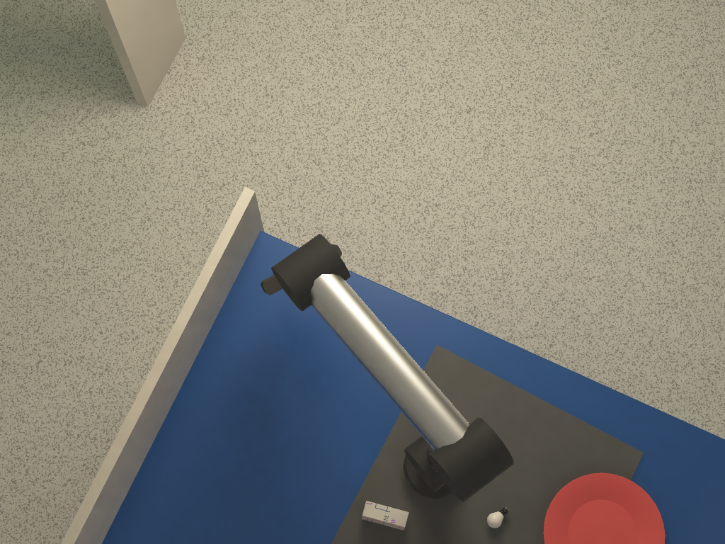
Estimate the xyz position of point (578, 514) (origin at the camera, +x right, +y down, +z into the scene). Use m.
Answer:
(0.396, 0.444, 2.346)

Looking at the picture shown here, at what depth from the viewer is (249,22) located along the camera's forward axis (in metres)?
3.315

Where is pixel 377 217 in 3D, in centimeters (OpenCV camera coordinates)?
(3.8, -13.6, 317.9)

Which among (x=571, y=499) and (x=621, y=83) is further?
(x=621, y=83)

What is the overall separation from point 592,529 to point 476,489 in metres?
0.507

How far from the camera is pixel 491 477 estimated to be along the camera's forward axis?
1921 mm

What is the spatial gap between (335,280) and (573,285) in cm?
122.4

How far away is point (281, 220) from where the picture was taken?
10.415 ft

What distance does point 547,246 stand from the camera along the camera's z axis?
3.162 metres

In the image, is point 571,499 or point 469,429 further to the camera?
point 571,499

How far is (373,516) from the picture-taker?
227.1 cm

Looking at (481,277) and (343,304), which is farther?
(481,277)

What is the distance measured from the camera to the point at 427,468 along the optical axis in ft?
6.984

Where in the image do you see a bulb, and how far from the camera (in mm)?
(496, 518), 2321 mm

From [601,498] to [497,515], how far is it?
0.650 ft

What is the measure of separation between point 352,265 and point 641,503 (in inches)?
41.71

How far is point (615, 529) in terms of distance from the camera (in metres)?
2.340

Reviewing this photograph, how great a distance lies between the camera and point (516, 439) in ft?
7.828
